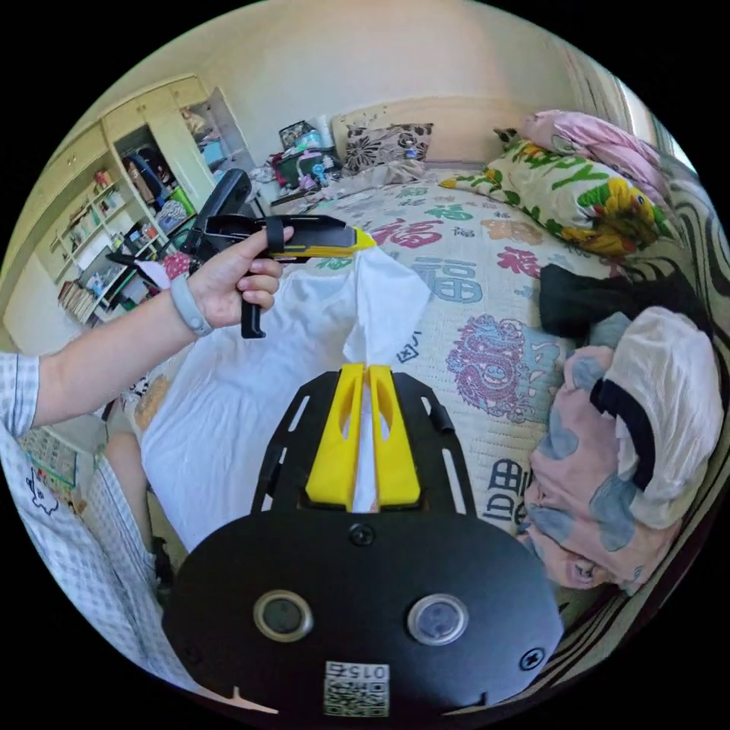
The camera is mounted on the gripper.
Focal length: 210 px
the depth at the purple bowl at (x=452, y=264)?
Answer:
not in the image
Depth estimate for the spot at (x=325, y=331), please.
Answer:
around 32.1 cm
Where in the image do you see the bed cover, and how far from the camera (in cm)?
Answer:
(x=471, y=303), 28.8 cm
